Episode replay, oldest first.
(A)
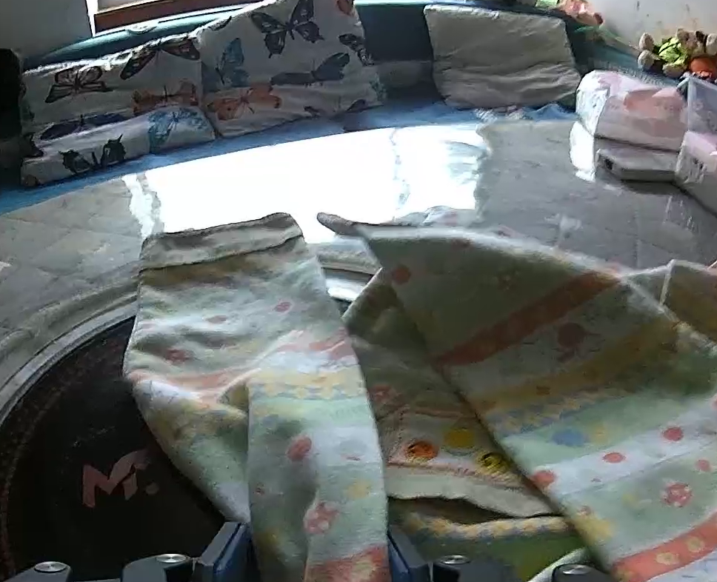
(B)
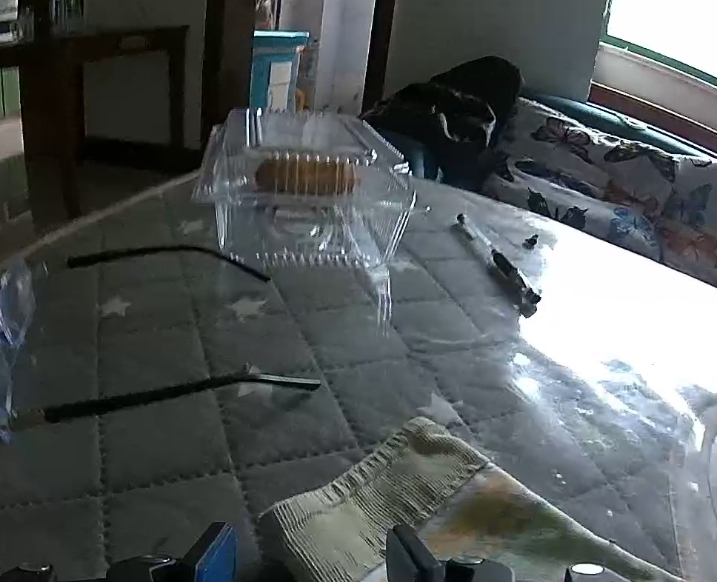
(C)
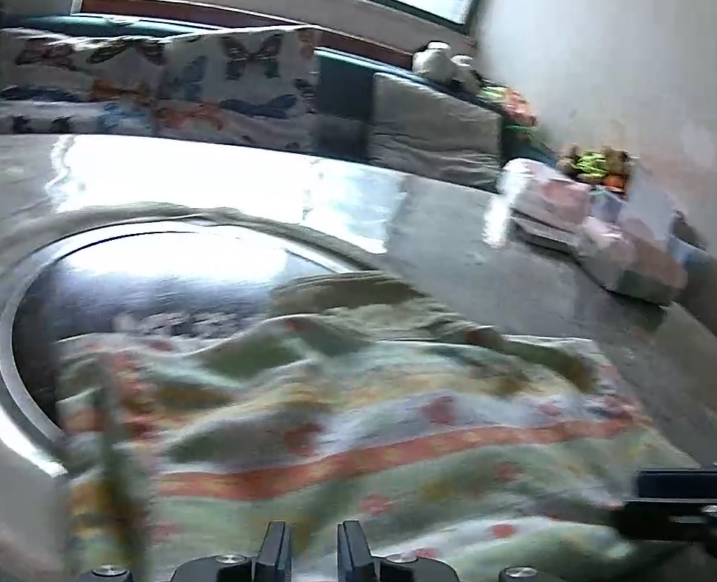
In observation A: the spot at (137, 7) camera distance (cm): 184
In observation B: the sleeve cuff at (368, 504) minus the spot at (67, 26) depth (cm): -212
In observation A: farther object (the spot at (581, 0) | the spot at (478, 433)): spot at (581, 0)
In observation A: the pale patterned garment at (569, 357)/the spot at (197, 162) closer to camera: pale patterned garment at (569, 357)
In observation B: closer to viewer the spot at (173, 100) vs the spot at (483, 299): spot at (483, 299)
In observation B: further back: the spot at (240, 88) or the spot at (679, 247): spot at (240, 88)
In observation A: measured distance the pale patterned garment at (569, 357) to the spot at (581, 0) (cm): 254
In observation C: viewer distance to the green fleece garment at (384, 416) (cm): 22
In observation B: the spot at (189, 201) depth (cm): 45
